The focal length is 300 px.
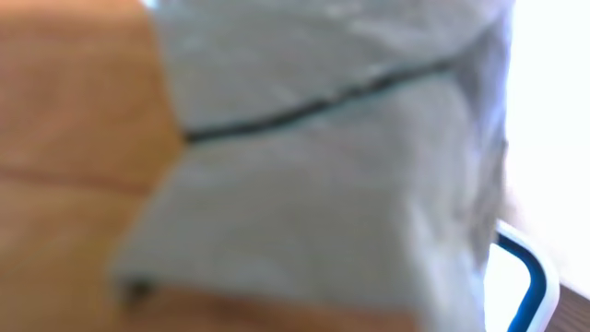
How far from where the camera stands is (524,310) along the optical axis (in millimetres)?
133

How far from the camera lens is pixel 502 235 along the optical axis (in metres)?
0.15
